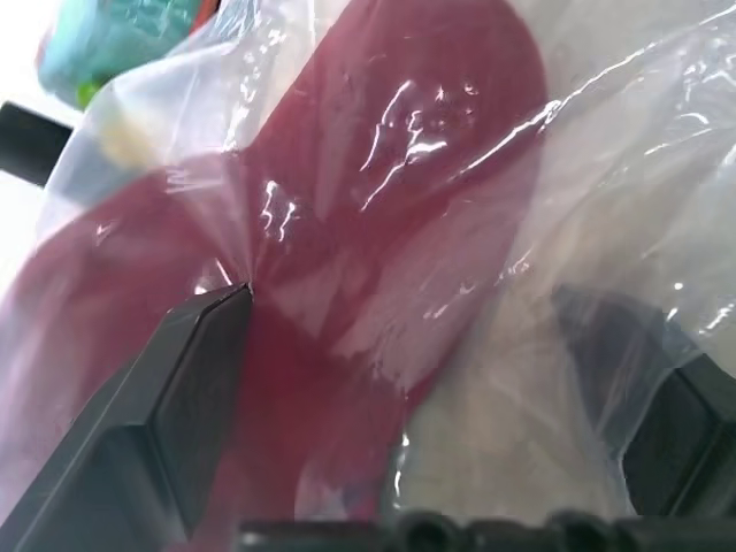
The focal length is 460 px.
Is the point at (695,427) at a shallower depth than the point at (662,225)? (Y/N) Y
Is the point at (623,485) at a shallower depth than the point at (186,285)? (Y/N) Y
What's the camera's distance to the point at (355,101)? 10.6 cm from the camera.
